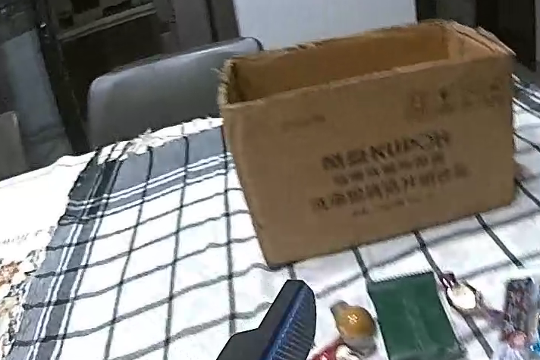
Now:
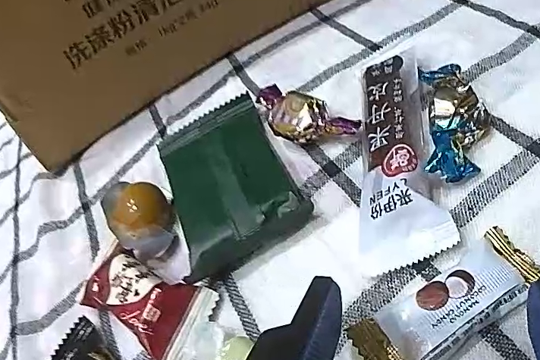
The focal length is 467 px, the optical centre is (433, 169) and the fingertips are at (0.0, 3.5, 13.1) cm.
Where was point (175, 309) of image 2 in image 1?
out of view
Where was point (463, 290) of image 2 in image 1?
out of view
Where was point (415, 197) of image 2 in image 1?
out of view
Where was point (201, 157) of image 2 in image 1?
[400, 304]
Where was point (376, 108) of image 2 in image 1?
[512, 307]
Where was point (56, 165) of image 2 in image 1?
[274, 263]
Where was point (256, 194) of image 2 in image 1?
[434, 337]
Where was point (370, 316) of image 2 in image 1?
out of view
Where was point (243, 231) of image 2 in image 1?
[426, 356]
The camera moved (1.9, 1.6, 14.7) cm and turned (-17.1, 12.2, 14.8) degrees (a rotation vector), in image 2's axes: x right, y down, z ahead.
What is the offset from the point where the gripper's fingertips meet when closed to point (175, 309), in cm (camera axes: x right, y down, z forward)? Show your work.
Same point in image 1: out of view, so can't triangulate
Depth by eye ≈ 13.4 cm
Right of the camera ≈ -8.6 cm
Down from the camera ≈ 4.7 cm
From the fingertips = (right, down, depth) − fingertips = (-8.6, 4.7, 13.4) − (0.0, 3.5, 13.1) = (-8.6, 1.2, 0.3) cm
Between the fingers? no
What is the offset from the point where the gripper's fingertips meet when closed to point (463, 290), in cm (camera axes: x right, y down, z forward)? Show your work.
Same point in image 1: out of view, so can't triangulate
Depth by eye ≈ 12.8 cm
Right of the camera = (x − centre x) × depth ÷ focal length = (463 − 433) × 12.8 ÷ 467 = 0.8 cm
Down from the camera = (y − centre y) × depth ÷ focal length = (290 − 169) × 12.8 ÷ 467 = 3.3 cm
From the fingertips = (right, down, depth) − fingertips = (0.8, 3.3, 12.8) − (0.0, 3.5, 13.1) = (0.8, -0.2, -0.3) cm
Between the fingers? yes
